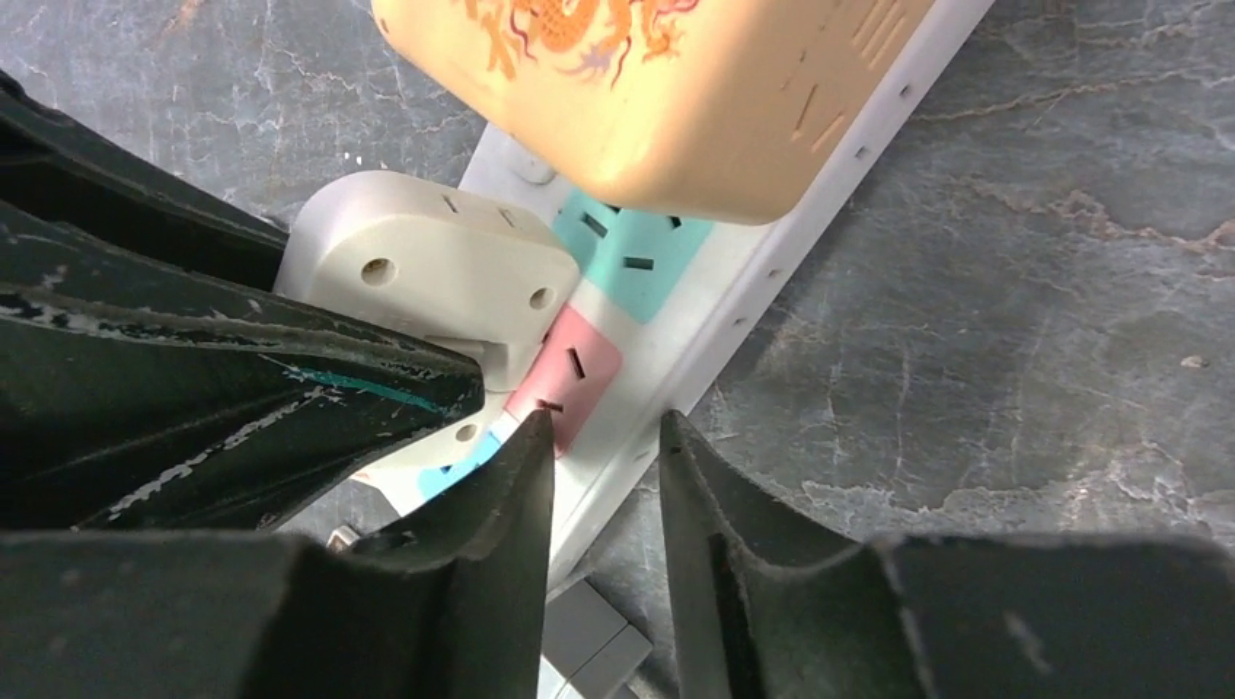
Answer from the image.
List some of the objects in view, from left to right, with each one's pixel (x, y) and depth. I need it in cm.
white plastic board: [669, 361]; 13.4 cm
orange plastic box: [715, 109]; 7.0 cm

